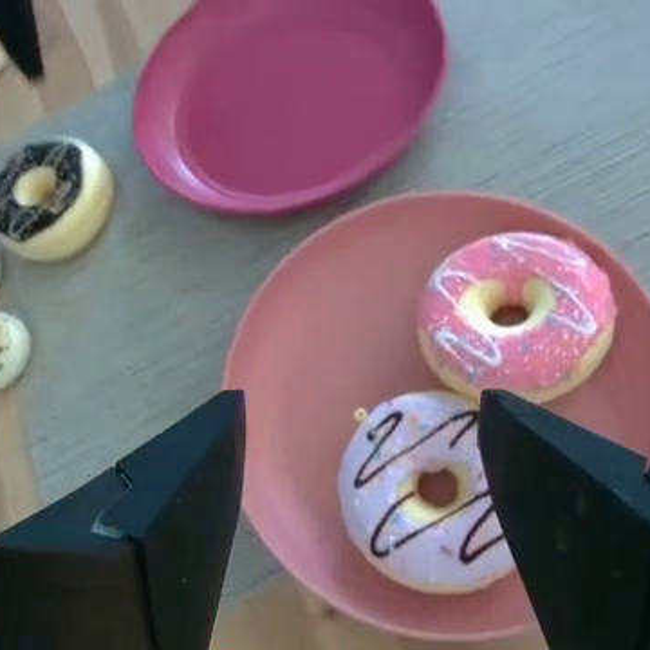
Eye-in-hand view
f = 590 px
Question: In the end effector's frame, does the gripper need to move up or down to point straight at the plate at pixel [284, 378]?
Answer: Move down.

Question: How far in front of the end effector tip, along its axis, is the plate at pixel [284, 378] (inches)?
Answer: 7 inches in the pointing direction.

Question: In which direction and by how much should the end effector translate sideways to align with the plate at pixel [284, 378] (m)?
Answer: Should be 0.03 meters to the left.

